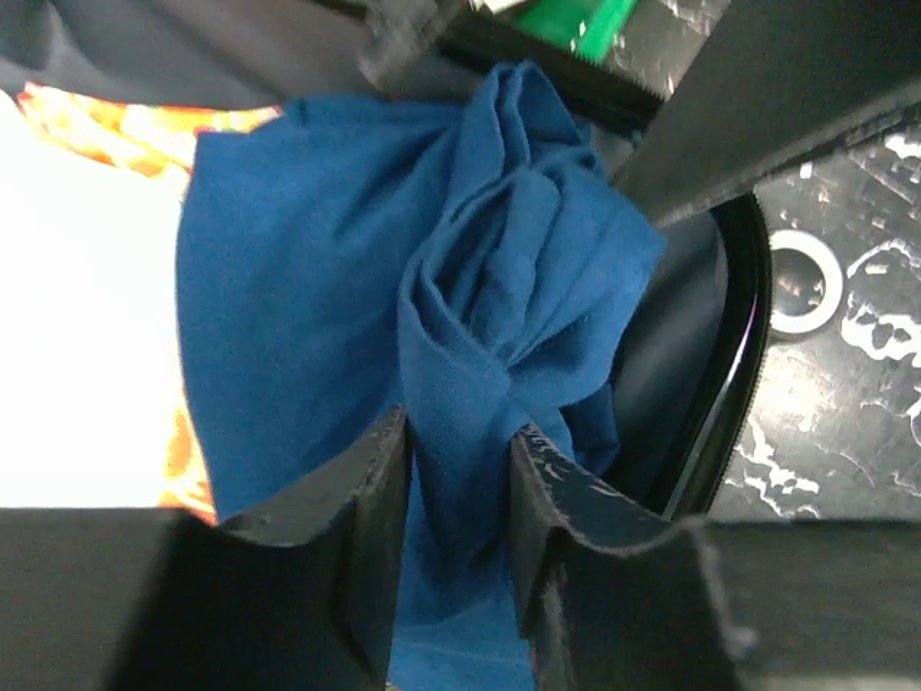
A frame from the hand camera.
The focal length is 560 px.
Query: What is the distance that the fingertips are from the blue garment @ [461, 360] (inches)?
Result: 1.5
